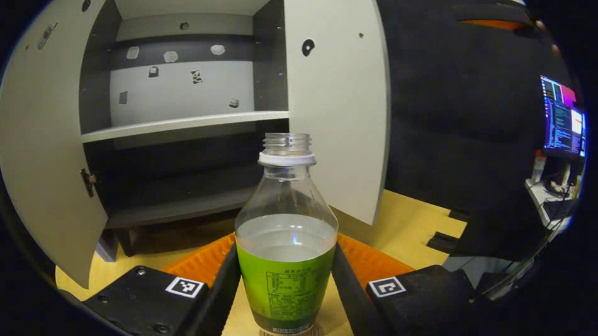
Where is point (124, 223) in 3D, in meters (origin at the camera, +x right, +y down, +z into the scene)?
(-0.333, 0.136, 0.268)

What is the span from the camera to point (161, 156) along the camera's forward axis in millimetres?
488

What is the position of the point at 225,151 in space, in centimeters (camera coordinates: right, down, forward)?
(-23.0, -5.6, 59.5)

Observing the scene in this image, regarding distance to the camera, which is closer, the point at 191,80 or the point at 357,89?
the point at 357,89

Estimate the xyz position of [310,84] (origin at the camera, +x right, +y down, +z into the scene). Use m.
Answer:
(0.024, -0.177, 0.345)

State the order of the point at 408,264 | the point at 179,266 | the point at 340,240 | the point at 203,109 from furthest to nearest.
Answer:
the point at 203,109 → the point at 408,264 → the point at 340,240 → the point at 179,266

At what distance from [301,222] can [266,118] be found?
13.37 inches

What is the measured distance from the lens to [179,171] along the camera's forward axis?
52.9 centimetres

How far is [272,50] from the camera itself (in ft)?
1.484

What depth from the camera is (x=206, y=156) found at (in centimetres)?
56.7

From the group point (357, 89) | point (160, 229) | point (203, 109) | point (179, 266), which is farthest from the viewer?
point (203, 109)

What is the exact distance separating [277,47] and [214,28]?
28.2 centimetres

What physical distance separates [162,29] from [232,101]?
15.37 inches

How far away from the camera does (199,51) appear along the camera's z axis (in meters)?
0.474

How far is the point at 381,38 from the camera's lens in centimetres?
20.0

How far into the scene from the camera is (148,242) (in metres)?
0.376

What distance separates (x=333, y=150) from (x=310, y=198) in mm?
245

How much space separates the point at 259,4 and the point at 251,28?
0.375ft

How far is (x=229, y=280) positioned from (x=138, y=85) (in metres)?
0.628

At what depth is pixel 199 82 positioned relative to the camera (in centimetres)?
51.0

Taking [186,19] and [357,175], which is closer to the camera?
[357,175]

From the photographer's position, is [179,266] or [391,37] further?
[391,37]

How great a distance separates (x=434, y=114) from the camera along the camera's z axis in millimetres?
822
